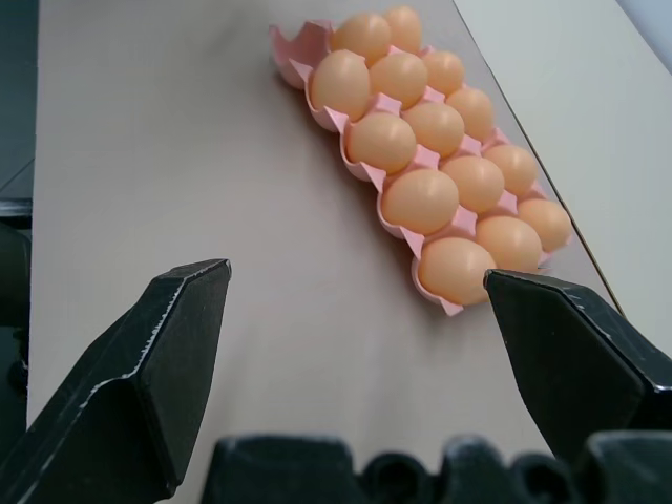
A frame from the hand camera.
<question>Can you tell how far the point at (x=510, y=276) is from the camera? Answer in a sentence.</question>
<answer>The point at (x=510, y=276) has a depth from the camera of 9.1 centimeters.</answer>
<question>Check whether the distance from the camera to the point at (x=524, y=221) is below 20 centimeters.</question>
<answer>no</answer>
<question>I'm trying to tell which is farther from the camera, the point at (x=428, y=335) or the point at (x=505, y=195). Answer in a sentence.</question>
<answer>As for the point at (x=428, y=335) and the point at (x=505, y=195), the farther away is the point at (x=505, y=195).</answer>
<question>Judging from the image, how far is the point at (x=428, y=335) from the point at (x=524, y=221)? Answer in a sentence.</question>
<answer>The point at (x=428, y=335) and the point at (x=524, y=221) sit about 10.3 centimeters from each other.</answer>
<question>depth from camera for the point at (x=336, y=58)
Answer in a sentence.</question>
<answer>The estimated depth of the point at (x=336, y=58) from the camera is 26.5 centimeters.</answer>
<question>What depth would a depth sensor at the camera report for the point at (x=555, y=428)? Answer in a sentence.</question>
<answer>In this image, the depth of the point at (x=555, y=428) is roughly 7.7 centimeters.</answer>
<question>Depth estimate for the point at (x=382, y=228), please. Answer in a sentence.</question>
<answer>The point at (x=382, y=228) appears at a camera distance of 26.8 centimeters.</answer>
